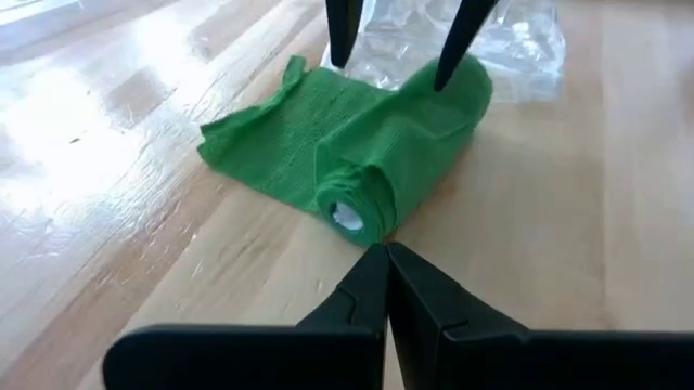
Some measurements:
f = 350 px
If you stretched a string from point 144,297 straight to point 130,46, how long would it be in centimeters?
22.7 centimetres.

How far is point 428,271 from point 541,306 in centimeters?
9.0 centimetres.

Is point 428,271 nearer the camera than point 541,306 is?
Yes.

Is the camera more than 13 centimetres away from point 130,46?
Yes.

